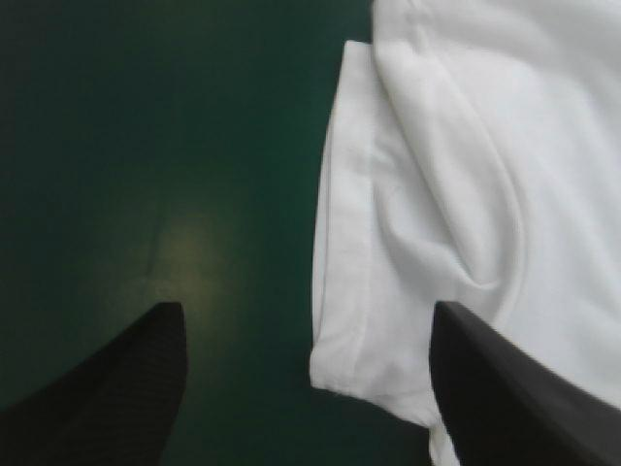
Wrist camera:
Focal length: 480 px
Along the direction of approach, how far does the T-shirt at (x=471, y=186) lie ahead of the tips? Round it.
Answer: Around 14 centimeters
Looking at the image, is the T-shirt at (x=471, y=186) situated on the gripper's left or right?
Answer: Right
